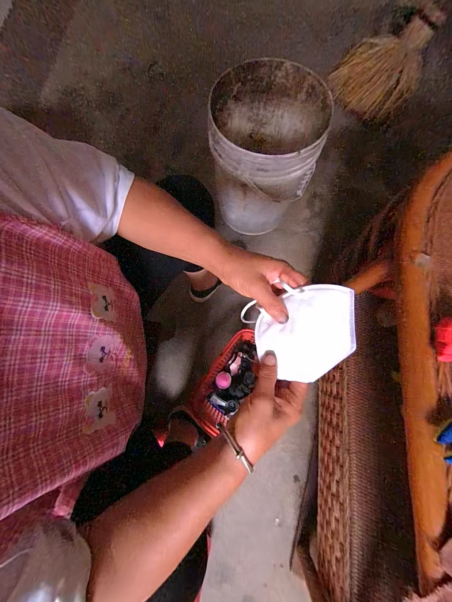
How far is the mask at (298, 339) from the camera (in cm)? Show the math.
Edge pixels: (254, 333), (355, 333)
True span ~ 12.4 cm
Apparent span = 355 - 254 = 101 px
Focal length ~ 230 px
Depth = focal length * true span / apparent span = 230 * 12.4 / 101 = 28.2 cm
